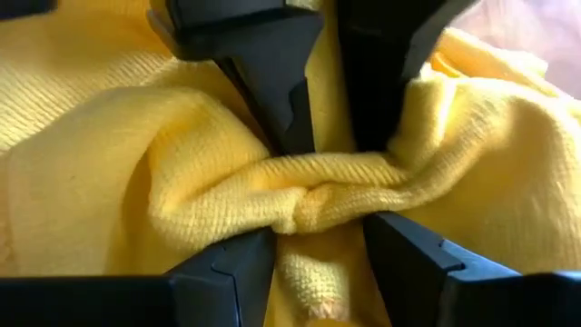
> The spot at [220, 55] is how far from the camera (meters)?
0.06 meters
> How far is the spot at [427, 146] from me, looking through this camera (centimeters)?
10 centimeters
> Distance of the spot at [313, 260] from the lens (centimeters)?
9 centimeters
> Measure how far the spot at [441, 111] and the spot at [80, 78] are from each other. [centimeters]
13 centimeters
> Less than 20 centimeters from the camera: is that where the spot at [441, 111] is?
yes
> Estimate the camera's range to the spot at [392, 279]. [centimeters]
8 centimeters
